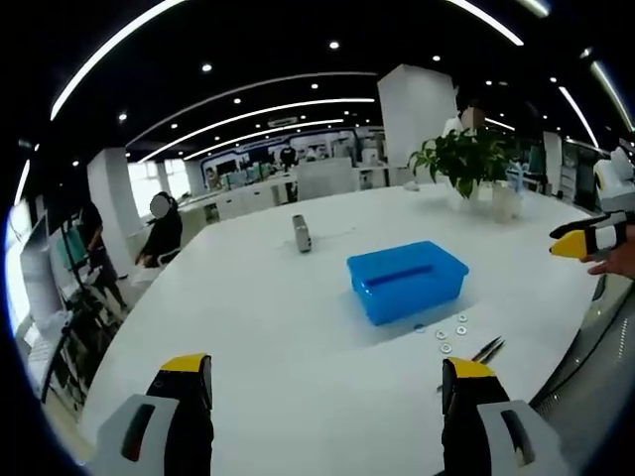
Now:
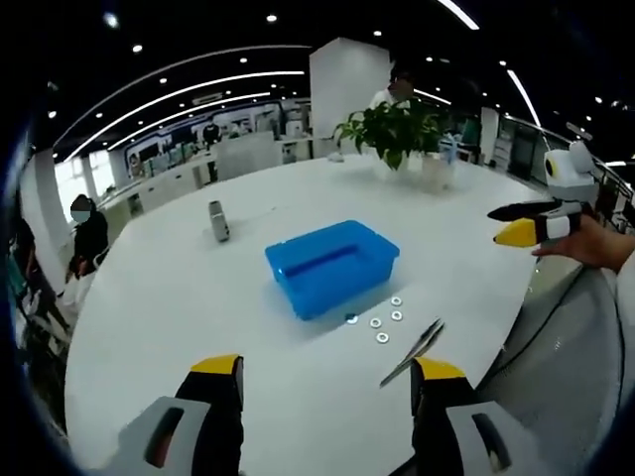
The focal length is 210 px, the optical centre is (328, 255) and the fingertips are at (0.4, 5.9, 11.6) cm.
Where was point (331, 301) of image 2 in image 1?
[404, 312]
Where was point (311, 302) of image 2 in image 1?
[385, 311]
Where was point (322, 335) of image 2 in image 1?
[392, 341]
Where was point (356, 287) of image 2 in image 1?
[428, 300]
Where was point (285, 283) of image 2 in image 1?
[362, 292]
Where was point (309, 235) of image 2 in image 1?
[389, 251]
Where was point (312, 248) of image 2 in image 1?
[390, 263]
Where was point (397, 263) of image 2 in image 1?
[466, 281]
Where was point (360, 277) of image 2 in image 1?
[432, 292]
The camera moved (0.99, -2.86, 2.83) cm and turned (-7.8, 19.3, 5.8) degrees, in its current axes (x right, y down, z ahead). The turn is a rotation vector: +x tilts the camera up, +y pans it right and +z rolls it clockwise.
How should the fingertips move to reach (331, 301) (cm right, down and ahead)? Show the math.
Same point in image 1: (404, 312)
Lens distortion: small
With the camera's turn undone = (404, 312) rotated by (7.8, -19.3, -5.8) degrees = (333, 276)
Shift in y = 276 - 301 = -25 px
Pixels from centre = 276 - 255 = 21 px
Depth = (focal length × move down - pixels from centre × move ahead) / shift = (210 × (-2.86) - 21 × 2.83) / (-25) = (-600.6 - 59.43) / (-25) = -660.03 / (-25) = 26.4 cm
Right of the camera ≈ 0.5 cm
Down from the camera ≈ 5.9 cm
Offset = (right, down, depth) - fingertips = (0.5, 5.9, 26.4) - (0.4, 5.9, 11.6) = (0.1, 0.0, 14.8) cm
If I closed now, would that point be between the fingertips? no
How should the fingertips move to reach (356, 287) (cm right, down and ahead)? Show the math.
Same point in image 1: (428, 300)
Lens distortion: too large to triangulate
Depth by eye ≈ 28.4 cm
Right of the camera = (x - centre x) × depth / focal length = (356 - 328) × 28.4 / 210 = 3.8 cm
Down from the camera = (y - centre y) × depth / focal length = (287 - 255) × 28.4 / 210 = 4.3 cm
Offset = (right, down, depth) - fingertips = (3.8, 4.3, 28.4) - (0.4, 5.9, 11.6) = (3.4, -1.6, 16.8) cm
If I closed now, would that point be between the fingertips? no
